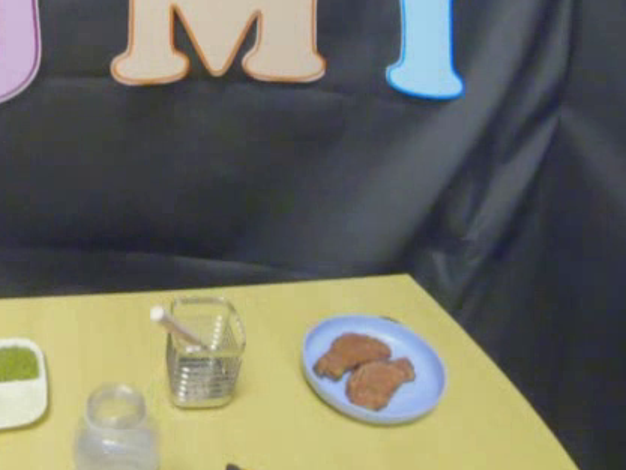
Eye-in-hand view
**Question:** Estimate the distance from the camera to the point at (481, 231). I need it in cm.
**Answer:** 103.3 cm.

**Question:** The point at (183, 416) is how far from the camera? I need it in cm.
**Answer:** 47.6 cm.

**Question:** Please tell me the depth of the point at (434, 69) as seen from the camera. I need it in cm.
**Answer:** 85.5 cm.

